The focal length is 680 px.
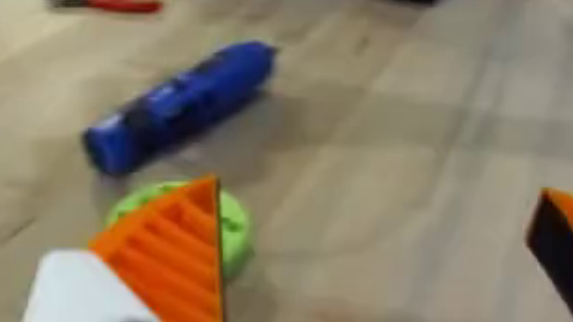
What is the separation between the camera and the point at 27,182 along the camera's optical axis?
1.562ft

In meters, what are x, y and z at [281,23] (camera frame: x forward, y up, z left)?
(0.743, 0.149, 0.006)

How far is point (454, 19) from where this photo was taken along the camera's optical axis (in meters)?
0.779

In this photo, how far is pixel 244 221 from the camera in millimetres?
425

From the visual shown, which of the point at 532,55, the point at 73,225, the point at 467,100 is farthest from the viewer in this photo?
the point at 532,55

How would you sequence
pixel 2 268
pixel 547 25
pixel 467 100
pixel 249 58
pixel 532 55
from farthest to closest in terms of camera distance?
pixel 547 25 → pixel 532 55 → pixel 467 100 → pixel 249 58 → pixel 2 268

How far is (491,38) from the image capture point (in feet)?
2.426

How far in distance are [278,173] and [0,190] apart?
20.0cm

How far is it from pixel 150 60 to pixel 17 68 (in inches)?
4.91

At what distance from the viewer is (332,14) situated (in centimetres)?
77.6

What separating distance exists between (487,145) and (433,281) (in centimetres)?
17.6

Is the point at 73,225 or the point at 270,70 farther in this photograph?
the point at 270,70

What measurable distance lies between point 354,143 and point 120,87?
21.6cm

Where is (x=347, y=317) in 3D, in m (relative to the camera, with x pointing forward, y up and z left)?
(0.395, -0.090, -0.034)

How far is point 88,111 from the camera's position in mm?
565

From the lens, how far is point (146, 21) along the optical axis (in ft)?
2.388

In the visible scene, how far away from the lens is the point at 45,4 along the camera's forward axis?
753 millimetres

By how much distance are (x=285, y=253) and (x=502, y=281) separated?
0.437 feet

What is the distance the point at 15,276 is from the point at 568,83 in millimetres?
521

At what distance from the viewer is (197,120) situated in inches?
20.71

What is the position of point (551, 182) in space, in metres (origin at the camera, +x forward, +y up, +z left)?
(0.526, -0.016, -0.194)

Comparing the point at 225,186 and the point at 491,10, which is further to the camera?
the point at 491,10
